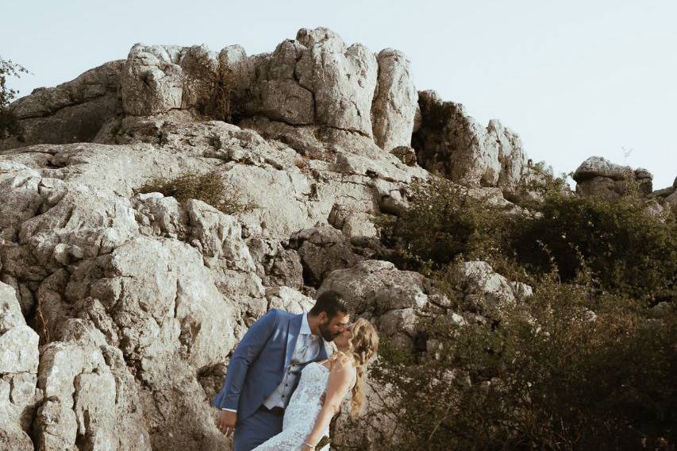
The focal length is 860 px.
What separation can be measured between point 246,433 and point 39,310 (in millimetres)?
4444

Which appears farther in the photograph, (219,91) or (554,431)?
(219,91)

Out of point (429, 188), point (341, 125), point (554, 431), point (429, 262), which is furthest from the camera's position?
point (341, 125)

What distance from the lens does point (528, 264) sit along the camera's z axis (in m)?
18.0

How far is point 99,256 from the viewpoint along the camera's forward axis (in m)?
10.9

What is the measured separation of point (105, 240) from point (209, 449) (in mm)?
2996

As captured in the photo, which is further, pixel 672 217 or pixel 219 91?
pixel 219 91

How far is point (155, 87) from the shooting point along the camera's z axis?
23.0 m

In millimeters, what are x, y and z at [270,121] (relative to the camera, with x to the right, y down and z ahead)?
(-1933, -2955, 24234)

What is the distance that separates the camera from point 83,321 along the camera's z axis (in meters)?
10.2

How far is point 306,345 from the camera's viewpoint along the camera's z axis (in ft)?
24.2

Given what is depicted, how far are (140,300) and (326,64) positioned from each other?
1497 centimetres

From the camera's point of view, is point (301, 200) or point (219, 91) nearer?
point (301, 200)

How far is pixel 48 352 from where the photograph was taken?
903 centimetres

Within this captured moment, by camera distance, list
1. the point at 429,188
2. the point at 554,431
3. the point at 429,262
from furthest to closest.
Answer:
1. the point at 429,188
2. the point at 429,262
3. the point at 554,431

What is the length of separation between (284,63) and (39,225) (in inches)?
557

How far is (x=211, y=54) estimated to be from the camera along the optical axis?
24.9 m

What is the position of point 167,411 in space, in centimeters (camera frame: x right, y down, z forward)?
(-204, 222, 1020)

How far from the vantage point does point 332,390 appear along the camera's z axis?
648 cm

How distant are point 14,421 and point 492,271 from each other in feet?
30.5

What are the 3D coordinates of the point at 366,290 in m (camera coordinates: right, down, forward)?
(0.47, 1.09, 14.43)

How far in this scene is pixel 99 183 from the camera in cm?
1672

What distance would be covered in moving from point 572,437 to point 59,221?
282 inches
